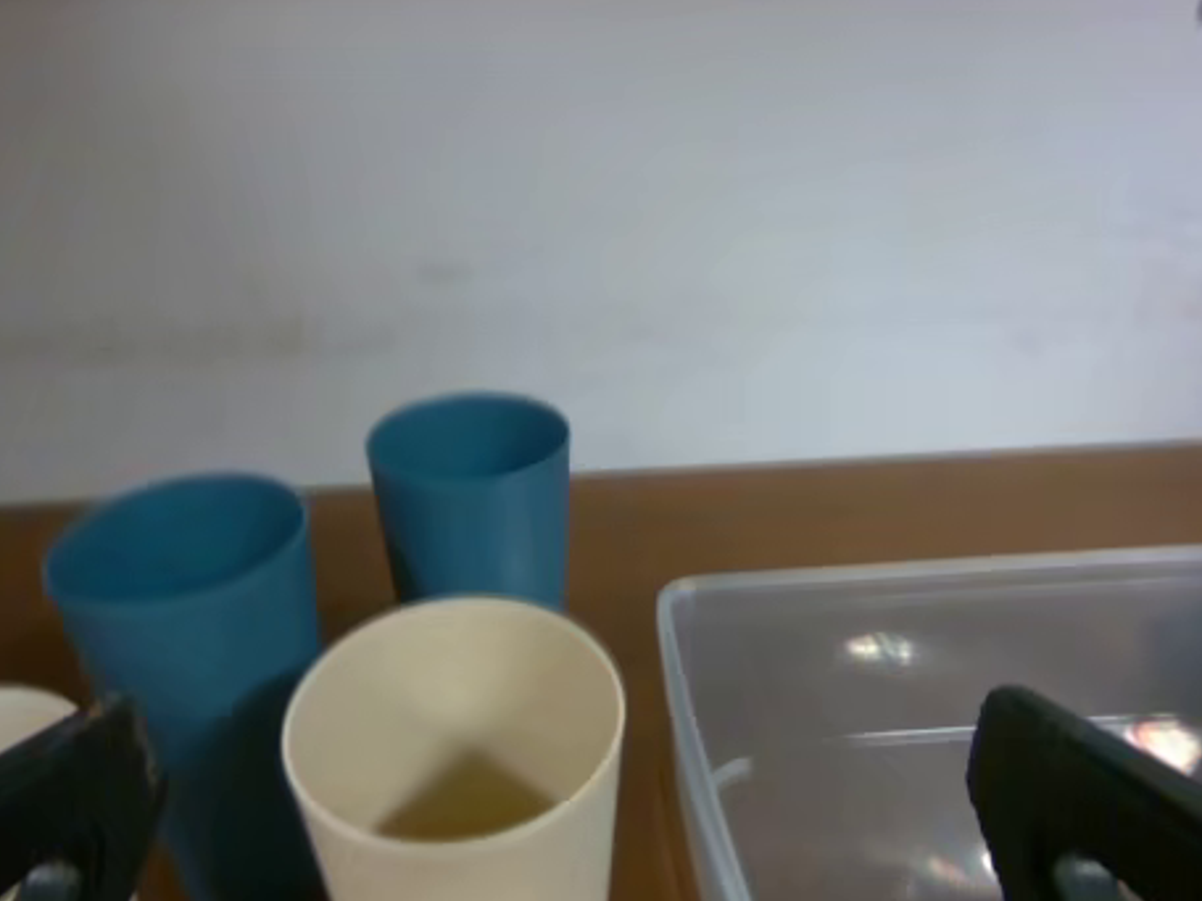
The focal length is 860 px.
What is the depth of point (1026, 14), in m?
0.569
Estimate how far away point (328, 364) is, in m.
0.635
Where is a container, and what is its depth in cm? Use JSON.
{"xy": [1198, 644], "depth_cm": 41.5}
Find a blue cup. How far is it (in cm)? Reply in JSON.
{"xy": [467, 454], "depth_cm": 42.1}
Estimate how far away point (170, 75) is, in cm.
54.1
